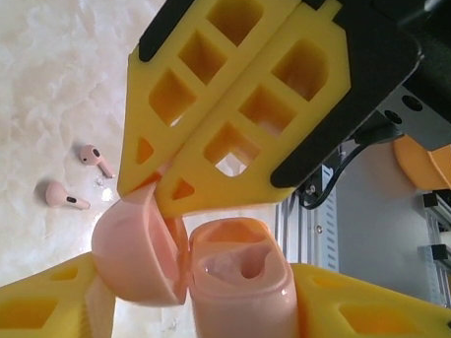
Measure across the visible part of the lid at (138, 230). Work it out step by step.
True size ≈ 2.3 cm
Edge pixels: (137, 190), (142, 304)
Apparent size = √((142 − 137)² + (304 − 190)²) = 114 px
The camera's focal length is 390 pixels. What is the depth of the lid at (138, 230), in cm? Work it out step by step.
Distance from the camera = focal length × true size ÷ apparent size = 390 × 2.3 ÷ 114 = 7.9 cm
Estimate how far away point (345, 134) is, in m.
0.078
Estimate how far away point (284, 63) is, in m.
0.084
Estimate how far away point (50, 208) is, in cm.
25.4
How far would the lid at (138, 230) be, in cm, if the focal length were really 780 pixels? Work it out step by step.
Distance from the camera = focal length × true size ÷ apparent size = 780 × 2.3 ÷ 114 = 15.7 cm
